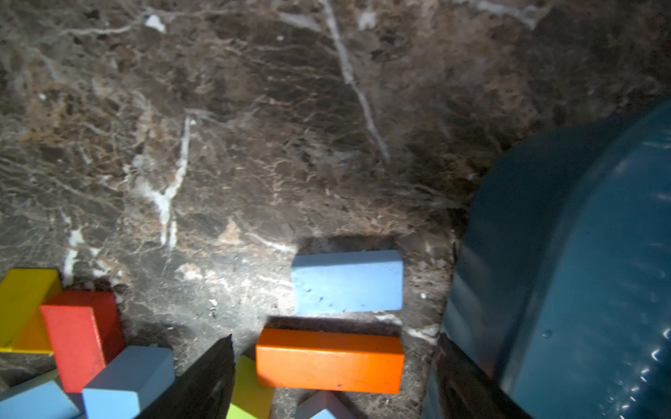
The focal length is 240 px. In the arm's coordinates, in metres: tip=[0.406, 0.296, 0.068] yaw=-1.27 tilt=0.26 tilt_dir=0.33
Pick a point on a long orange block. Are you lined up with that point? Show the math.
Long orange block: pixel (329, 361)
Where the gripper would land: (334, 299)
Offset right in the image ≈ -0.003 m
Offset up in the image ≈ -0.040 m
Image right, in the arm's axes = (cos(yaw), sin(yaw)) = (cos(-1.27), sin(-1.27)) = (0.296, -0.955)
Image up, in the arm's axes = (-sin(yaw), cos(yaw)) = (0.955, 0.296)
Move = offset right × image right + offset up × image up = -0.003 × (0.296, -0.955) + (-0.040) × (0.955, 0.296) = (-0.039, -0.009) m
New position = tip + move = (0.406, 0.296) + (-0.039, -0.009) = (0.367, 0.287) m
Distance to move = √((-0.039)² + (-0.009)²) = 0.040 m
Lined up (within 0.02 m)? 0.040 ≥ 0.02, so no
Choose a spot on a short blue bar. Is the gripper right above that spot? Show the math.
Short blue bar: pixel (347, 282)
Where the gripper would land: (334, 299)
Offset right in the image ≈ 0.007 m
Offset up in the image ≈ 0.009 m
Image right, in the arm's axes = (cos(yaw), sin(yaw)) = (cos(-1.27), sin(-1.27)) = (0.296, -0.955)
Image up, in the arm's axes = (-sin(yaw), cos(yaw)) = (0.955, 0.296)
Move = offset right × image right + offset up × image up = 0.007 × (0.296, -0.955) + 0.009 × (0.955, 0.296) = (0.011, -0.004) m
New position = tip + move = (0.406, 0.296) + (0.011, -0.004) = (0.417, 0.292) m
Distance to move = √(0.011² + (-0.004)²) = 0.012 m
Lined up (within 0.02 m)? 0.012 < 0.02, so yes
